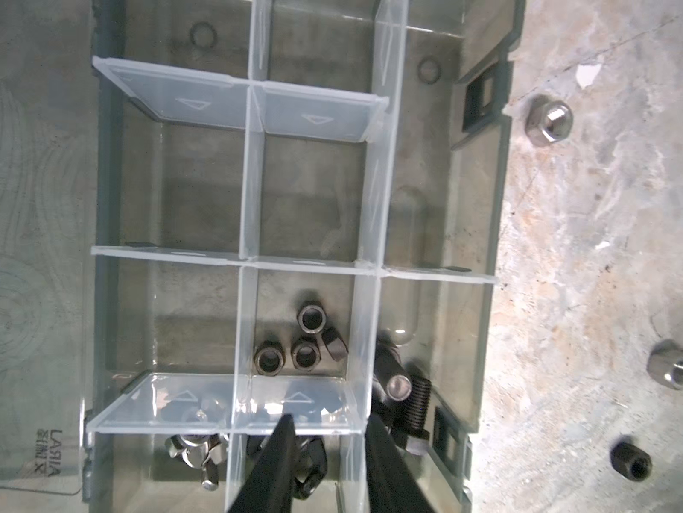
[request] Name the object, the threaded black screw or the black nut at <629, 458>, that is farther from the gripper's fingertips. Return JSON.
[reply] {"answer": "black nut"}
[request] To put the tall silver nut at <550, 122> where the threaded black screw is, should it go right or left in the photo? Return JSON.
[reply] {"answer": "left"}
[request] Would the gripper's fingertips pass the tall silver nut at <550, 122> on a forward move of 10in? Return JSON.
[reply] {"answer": true}
